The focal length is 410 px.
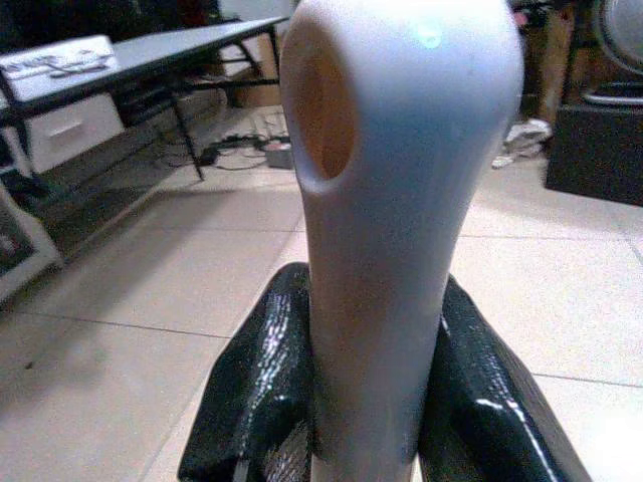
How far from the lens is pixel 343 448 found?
0.232 feet

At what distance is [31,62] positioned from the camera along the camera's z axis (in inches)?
37.54

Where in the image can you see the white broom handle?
[402, 201]

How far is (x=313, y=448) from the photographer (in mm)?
70

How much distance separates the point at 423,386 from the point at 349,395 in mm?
12

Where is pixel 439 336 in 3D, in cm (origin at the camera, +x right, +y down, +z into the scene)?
(1.9, 1.5, 6.6)

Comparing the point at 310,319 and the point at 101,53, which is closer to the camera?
the point at 310,319

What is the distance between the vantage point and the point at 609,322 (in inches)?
35.24

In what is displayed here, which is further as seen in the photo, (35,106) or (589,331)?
(589,331)

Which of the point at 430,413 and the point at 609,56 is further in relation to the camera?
the point at 609,56

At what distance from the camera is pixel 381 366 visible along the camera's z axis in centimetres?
6.0

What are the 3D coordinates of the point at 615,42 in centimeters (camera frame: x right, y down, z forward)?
(76.7, -52.6, 106.7)

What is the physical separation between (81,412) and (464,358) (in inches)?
41.82

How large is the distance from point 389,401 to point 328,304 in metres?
0.02

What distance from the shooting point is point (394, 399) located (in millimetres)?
63

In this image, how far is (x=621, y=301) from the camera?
0.93 meters

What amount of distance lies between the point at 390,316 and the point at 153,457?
3.041 ft

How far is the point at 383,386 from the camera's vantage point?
0.06 meters
